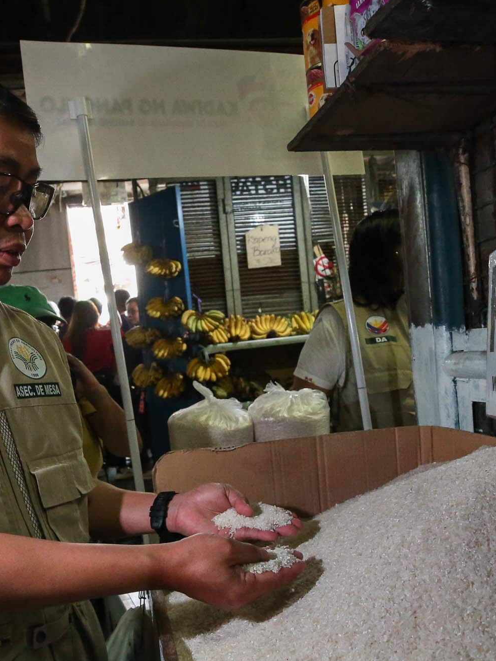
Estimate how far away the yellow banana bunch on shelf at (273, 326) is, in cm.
437.9
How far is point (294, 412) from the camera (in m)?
1.81
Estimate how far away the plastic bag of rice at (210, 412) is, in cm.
179.2
